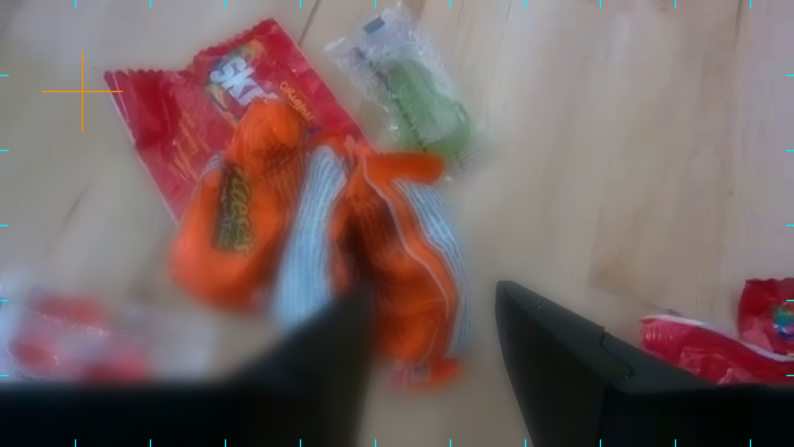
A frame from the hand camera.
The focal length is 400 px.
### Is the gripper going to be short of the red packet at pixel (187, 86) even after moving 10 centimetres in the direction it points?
no

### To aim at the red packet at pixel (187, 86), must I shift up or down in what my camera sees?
up

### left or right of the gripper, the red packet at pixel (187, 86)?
left

